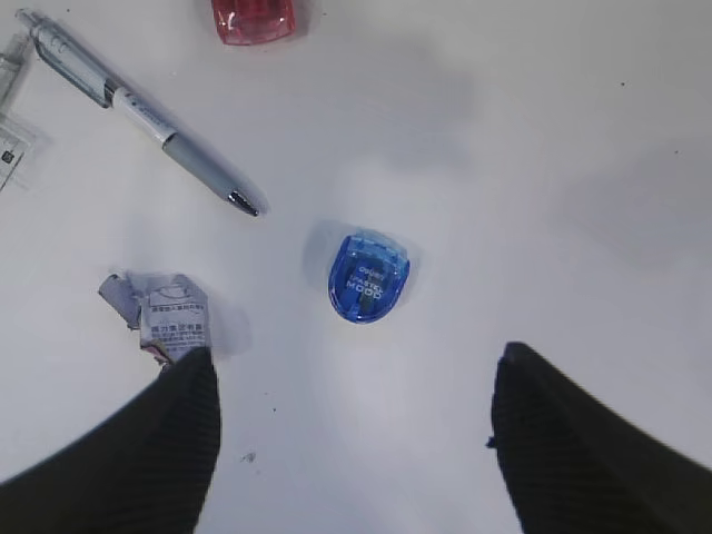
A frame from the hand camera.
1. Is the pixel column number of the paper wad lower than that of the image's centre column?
Yes
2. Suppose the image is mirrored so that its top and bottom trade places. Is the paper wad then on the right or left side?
Left
